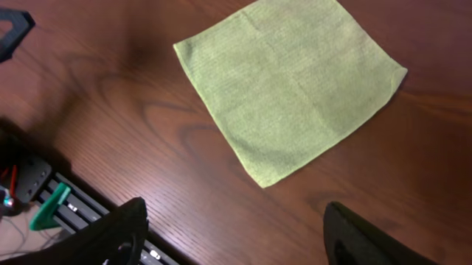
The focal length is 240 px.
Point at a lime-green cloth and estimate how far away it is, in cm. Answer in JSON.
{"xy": [293, 76], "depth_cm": 40.5}
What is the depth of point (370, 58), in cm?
39.7
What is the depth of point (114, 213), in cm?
8.2
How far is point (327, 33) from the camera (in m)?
0.419
